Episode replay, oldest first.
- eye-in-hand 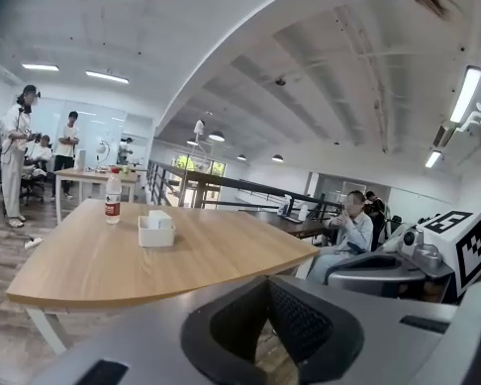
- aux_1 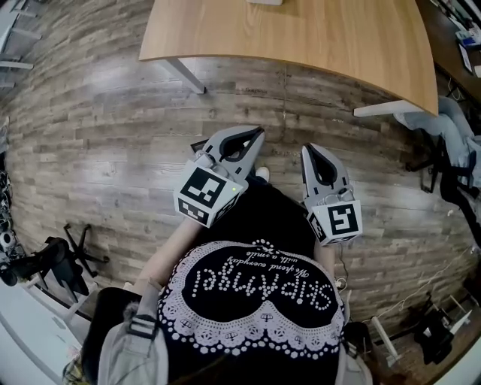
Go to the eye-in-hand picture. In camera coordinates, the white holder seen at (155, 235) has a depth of 47 centimeters.
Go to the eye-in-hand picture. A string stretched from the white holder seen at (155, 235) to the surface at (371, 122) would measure 481 centimeters.
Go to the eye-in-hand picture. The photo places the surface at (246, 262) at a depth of 51 centimeters.
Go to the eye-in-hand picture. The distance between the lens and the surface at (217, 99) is 421 centimeters.
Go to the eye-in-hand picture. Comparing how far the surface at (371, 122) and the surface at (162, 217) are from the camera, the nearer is the surface at (162, 217).
